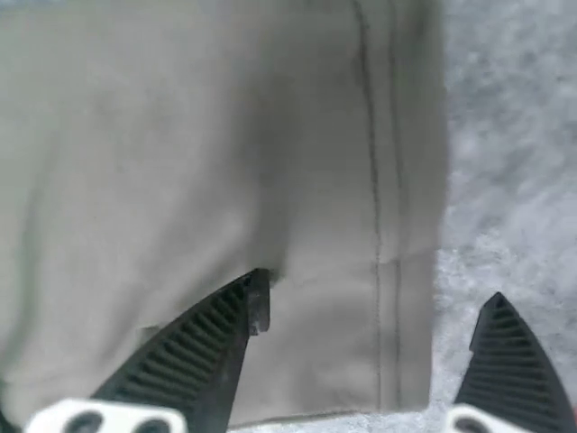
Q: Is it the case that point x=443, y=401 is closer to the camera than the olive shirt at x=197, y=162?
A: No
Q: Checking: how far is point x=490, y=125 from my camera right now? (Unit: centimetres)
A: 11.8 centimetres
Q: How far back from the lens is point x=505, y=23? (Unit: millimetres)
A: 104 millimetres
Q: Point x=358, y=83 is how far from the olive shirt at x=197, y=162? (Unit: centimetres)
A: 5.2 centimetres
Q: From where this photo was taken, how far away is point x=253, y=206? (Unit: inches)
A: 5.1 inches
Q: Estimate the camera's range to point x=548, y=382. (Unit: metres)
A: 0.081 metres
